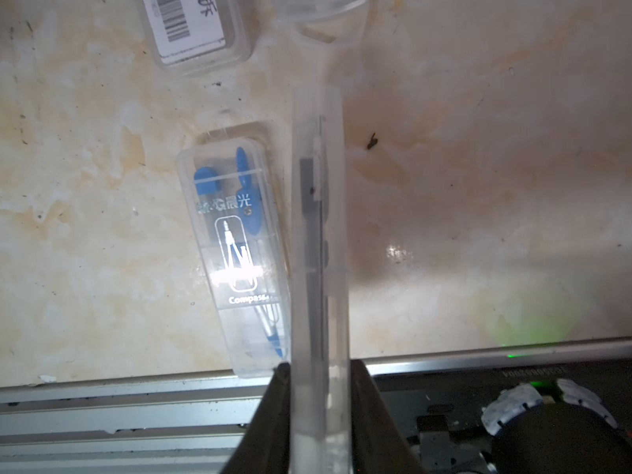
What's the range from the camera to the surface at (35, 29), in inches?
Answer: approximately 5.3 in
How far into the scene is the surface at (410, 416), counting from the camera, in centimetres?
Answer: approximately 18.2 cm
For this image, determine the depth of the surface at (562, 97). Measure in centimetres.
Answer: approximately 12.3 cm
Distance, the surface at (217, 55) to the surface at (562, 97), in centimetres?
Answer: approximately 16.0 cm
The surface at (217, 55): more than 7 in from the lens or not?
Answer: nope
